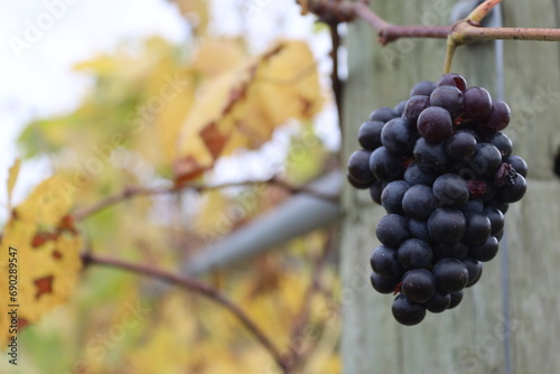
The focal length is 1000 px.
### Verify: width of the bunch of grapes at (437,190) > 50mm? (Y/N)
Y

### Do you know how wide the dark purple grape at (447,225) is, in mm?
15

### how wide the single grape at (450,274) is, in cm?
1.4

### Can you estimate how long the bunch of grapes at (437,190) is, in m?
0.098

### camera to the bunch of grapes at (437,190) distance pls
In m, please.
0.386

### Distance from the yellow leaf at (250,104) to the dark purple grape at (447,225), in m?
0.347

